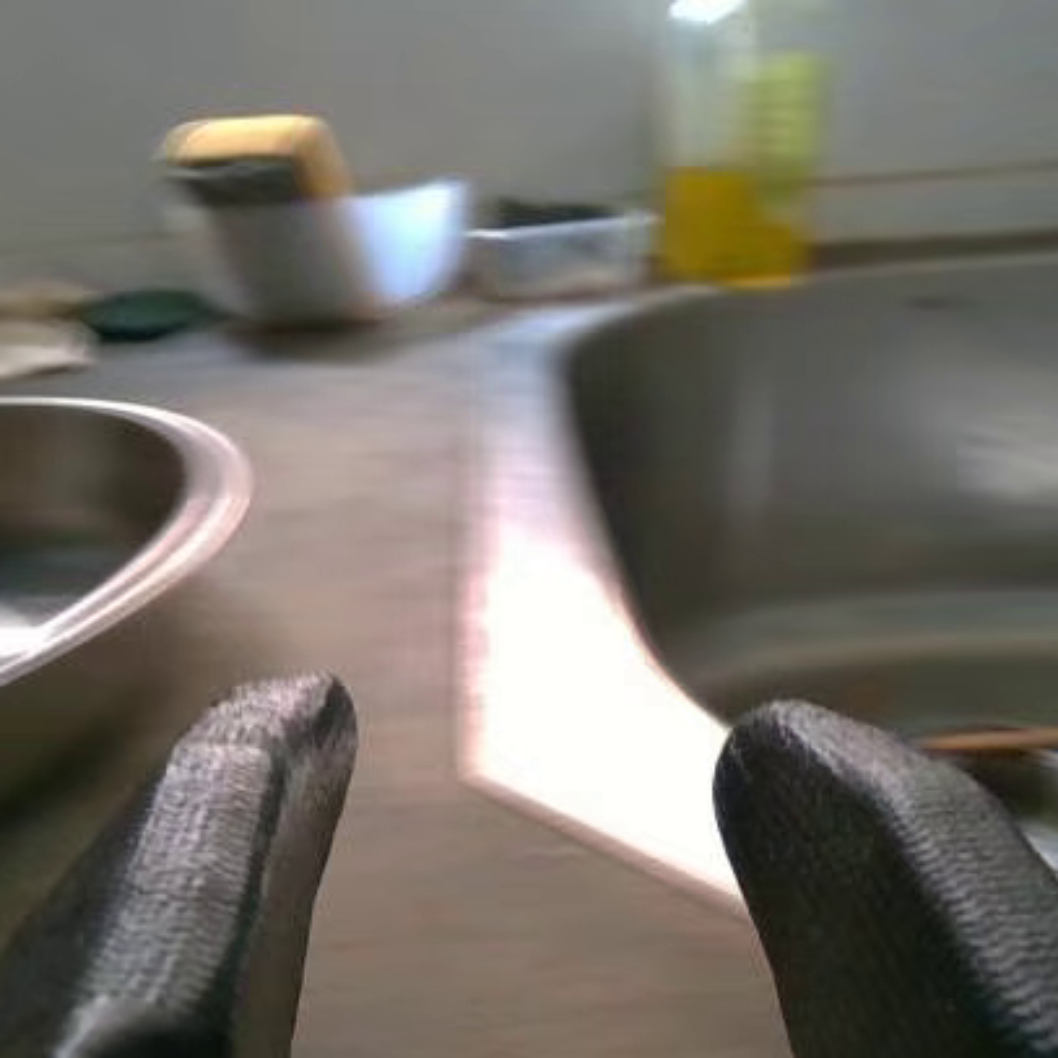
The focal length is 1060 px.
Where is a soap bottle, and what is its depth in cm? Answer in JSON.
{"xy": [736, 92], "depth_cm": 48.6}
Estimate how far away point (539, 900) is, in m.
0.134
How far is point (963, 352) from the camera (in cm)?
53.5
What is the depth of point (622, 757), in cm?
16.0
